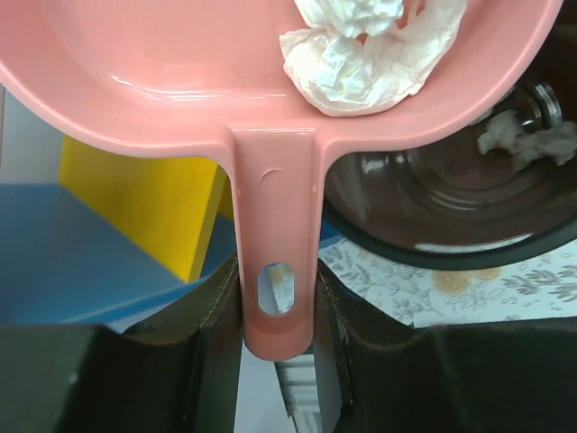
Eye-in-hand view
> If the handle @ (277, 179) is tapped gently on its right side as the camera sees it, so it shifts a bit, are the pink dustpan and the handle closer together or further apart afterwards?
Closer together
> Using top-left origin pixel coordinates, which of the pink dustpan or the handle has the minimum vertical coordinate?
The pink dustpan
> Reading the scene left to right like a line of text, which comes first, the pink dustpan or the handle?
The pink dustpan
